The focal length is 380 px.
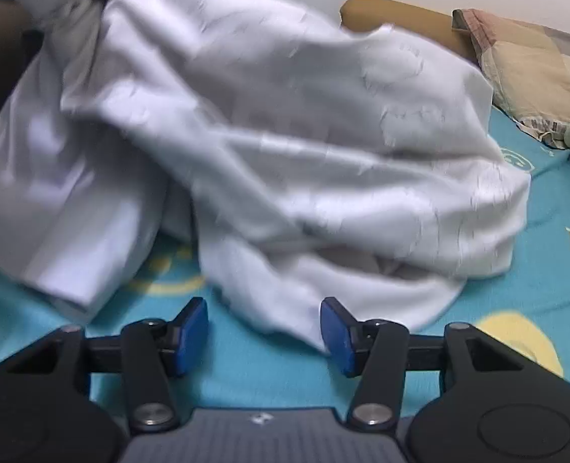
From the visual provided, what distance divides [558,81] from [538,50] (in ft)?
0.323

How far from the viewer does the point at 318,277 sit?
175 mm

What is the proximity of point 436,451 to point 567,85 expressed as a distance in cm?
98.1

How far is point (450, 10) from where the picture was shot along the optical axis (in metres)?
0.823

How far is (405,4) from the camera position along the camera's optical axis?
908mm

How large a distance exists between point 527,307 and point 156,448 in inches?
10.87

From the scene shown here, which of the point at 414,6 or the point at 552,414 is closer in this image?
the point at 552,414

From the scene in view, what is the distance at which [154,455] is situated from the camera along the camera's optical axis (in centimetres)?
4.6

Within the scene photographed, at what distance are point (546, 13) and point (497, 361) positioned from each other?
4.016 feet

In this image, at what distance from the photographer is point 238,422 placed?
56 mm

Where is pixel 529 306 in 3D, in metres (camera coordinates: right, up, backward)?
(0.186, -0.058, -0.237)

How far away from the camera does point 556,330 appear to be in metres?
0.223

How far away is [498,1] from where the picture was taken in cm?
82.4

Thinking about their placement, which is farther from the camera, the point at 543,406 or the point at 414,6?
the point at 414,6

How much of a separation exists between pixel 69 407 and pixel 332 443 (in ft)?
0.148

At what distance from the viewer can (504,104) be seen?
67.8cm

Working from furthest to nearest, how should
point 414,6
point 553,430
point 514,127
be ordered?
point 414,6
point 514,127
point 553,430

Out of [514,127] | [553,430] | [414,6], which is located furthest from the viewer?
[414,6]

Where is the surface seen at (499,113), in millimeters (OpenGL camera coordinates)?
(479, 254, -702)

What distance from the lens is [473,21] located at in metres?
0.745

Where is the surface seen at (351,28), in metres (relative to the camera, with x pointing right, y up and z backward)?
(0.193, 0.564, -0.926)

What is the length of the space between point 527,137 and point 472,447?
769 mm
